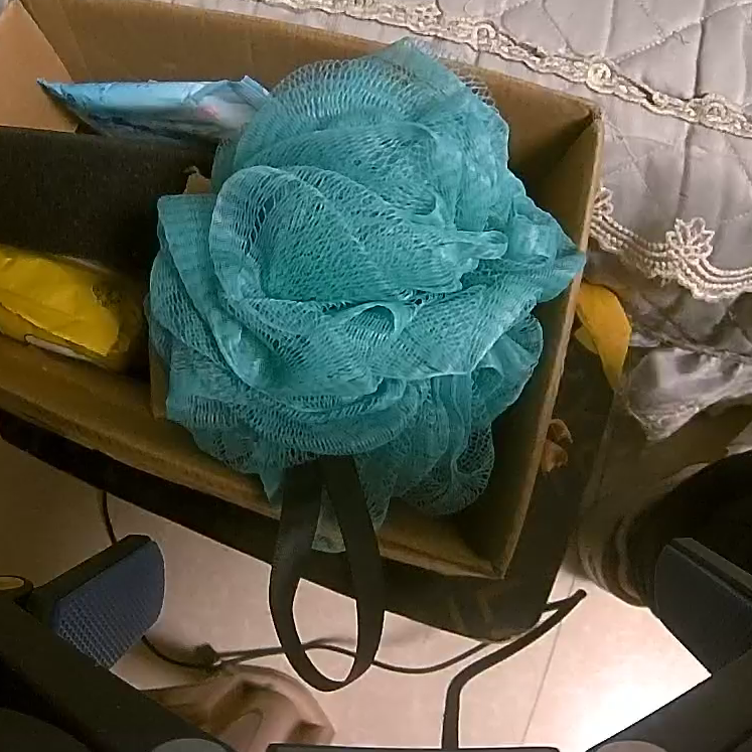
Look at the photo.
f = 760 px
the teal bath sponge at (341, 278) camera depth ... 167 millimetres
the teal bath sponge at (341, 278) physical width ... 108 millimetres
